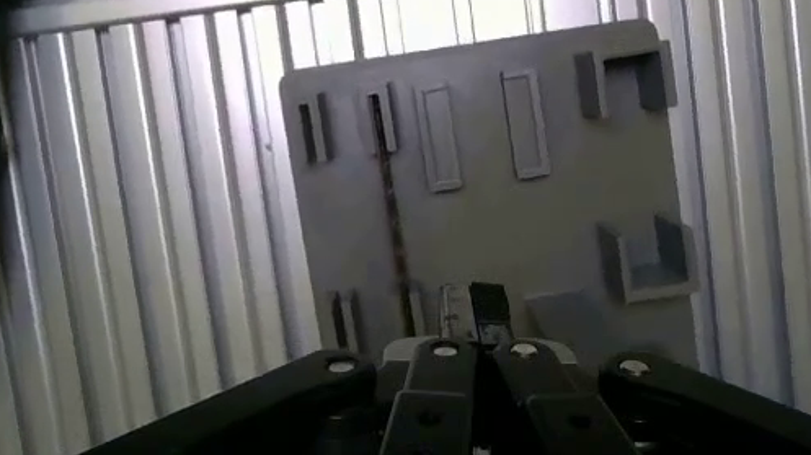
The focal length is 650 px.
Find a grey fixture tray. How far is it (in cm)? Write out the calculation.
Position in the image: (529, 141)
Edge pixels: (306, 236), (675, 190)
Apparent size = √((675 - 306)² + (236 - 190)²) = 372 px
Actual size ≈ 20.4 cm
Depth = focal length × actual size / apparent size = 650 × 20.4 / 372 = 35.6 cm
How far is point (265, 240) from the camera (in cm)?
36.0
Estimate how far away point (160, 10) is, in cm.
35.3
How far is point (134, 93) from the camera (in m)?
0.355
